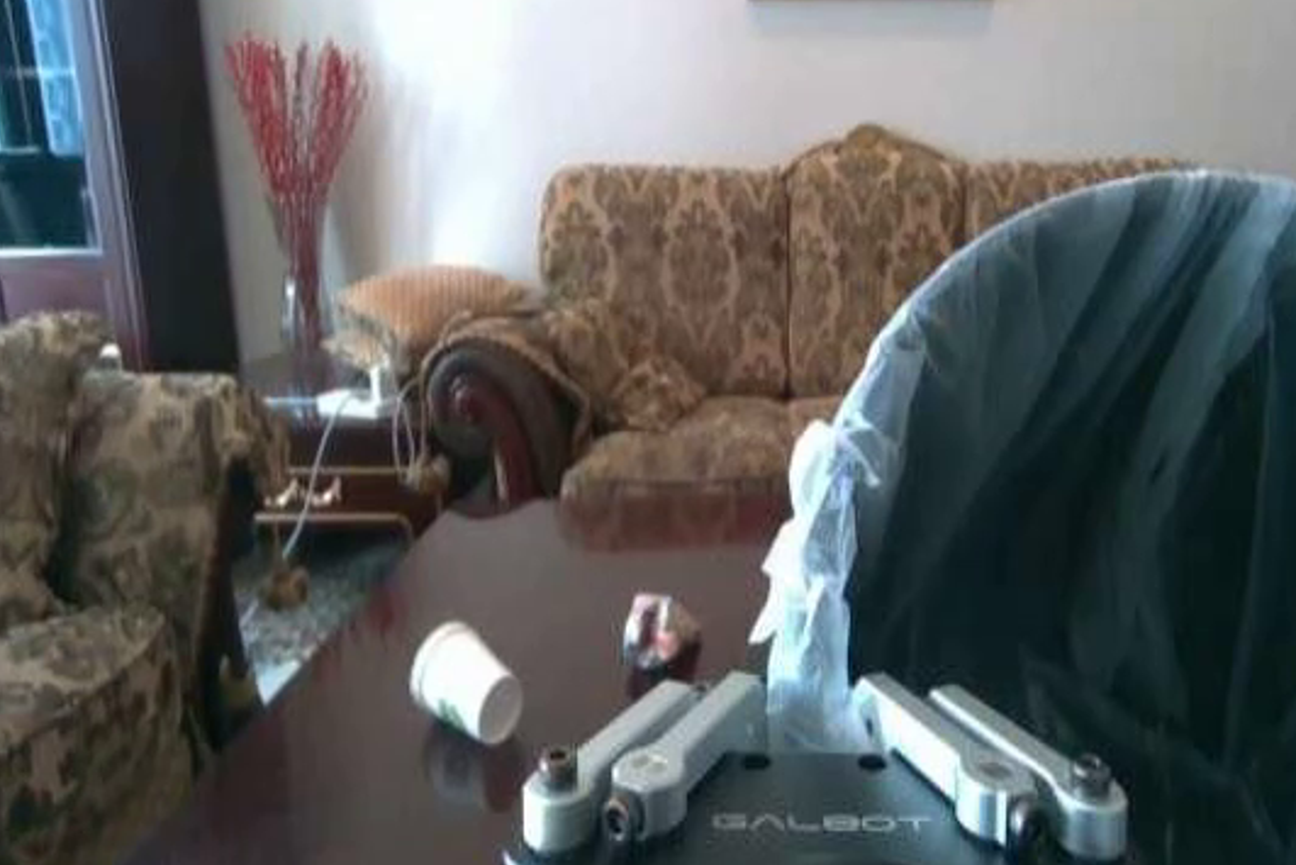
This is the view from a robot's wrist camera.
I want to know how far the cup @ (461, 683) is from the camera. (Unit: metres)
The depth is 0.783 m.
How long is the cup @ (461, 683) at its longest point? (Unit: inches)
around 4.6 in
